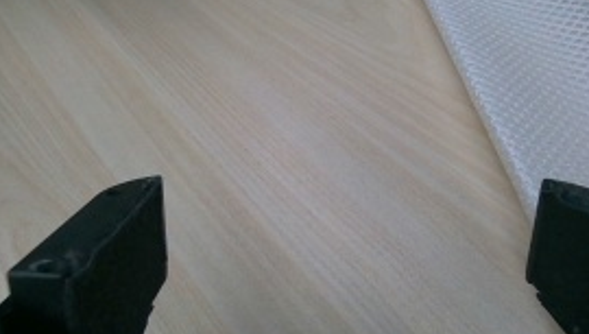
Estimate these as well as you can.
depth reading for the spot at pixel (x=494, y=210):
6.1 inches
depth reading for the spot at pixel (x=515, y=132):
6.3 inches
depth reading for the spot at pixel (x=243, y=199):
6.4 inches
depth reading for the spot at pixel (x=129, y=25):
8.8 inches
